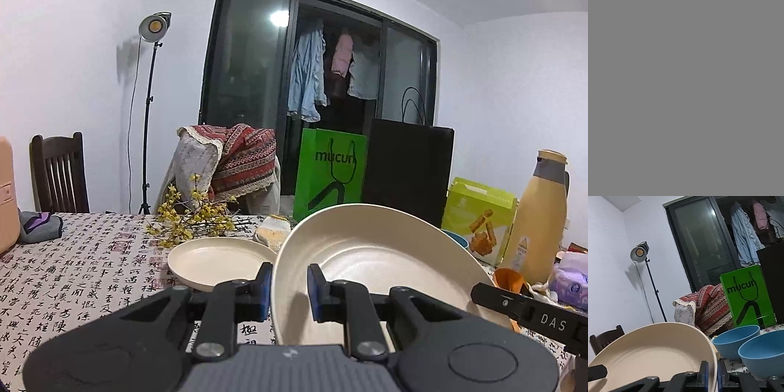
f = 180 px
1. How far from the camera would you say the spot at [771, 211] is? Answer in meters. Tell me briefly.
It's 2.67 m away.
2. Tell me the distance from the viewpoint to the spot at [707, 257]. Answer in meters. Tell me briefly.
The spot at [707, 257] sits about 2.30 m away.
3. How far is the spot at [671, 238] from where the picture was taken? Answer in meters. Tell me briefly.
Maybe 2.24 m.
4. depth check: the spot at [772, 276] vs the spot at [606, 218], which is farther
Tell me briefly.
It would be the spot at [606, 218].
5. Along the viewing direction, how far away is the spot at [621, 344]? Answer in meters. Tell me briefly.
The spot at [621, 344] sits about 0.23 m away.
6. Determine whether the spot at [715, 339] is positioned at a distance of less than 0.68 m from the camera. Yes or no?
Yes
